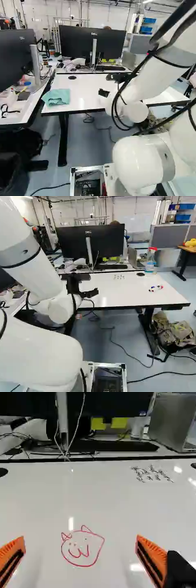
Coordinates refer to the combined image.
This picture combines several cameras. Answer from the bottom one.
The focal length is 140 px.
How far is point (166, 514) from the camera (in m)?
0.354
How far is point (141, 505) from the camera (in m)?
0.383
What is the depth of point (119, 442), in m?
0.742
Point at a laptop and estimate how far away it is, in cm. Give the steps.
Pixel: (175, 421)
Opposite edges: (174, 393), (175, 451)
Size in pixels = √((175 - 174)² + (451 - 393)²) = 58 px
Real size ≈ 26.8 cm
Distance = focal length × real size / size in pixels = 140 × 26.8 / 58 = 64.7 cm
